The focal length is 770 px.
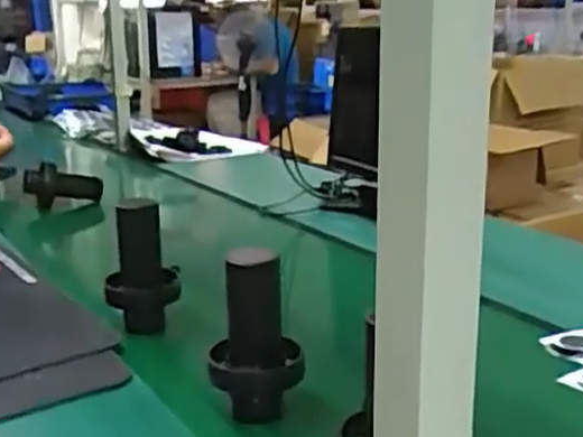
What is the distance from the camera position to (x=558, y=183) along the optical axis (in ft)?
8.941

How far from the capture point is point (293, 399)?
0.858 meters

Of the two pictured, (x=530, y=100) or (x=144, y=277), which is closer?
(x=144, y=277)

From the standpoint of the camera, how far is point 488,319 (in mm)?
1040

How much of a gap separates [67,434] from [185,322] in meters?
0.319

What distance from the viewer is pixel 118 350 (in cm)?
91.7

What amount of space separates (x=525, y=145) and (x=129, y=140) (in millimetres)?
1132

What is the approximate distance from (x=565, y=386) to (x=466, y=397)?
50.8 cm

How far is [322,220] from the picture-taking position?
59.52 inches

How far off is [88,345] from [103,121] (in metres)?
1.507

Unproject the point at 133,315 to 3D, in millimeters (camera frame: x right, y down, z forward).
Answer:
(-196, 121, 967)

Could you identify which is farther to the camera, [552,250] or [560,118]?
[560,118]

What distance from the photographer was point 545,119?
2.609 m

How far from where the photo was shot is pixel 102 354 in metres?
0.896

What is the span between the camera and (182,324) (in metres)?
1.065

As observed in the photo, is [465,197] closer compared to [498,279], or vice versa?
[465,197]

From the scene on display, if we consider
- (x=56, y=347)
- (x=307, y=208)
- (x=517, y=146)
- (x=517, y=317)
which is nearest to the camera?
(x=56, y=347)

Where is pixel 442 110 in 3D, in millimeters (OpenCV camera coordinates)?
(67, -48, 342)

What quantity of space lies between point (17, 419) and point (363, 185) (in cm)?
97.7

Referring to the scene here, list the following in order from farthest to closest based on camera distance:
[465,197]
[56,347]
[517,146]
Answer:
[517,146] → [56,347] → [465,197]

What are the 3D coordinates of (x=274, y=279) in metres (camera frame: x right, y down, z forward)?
(-0.017, 0.059, 0.754)

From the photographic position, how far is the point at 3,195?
5.769 feet

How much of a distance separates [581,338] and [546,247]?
1.238 ft
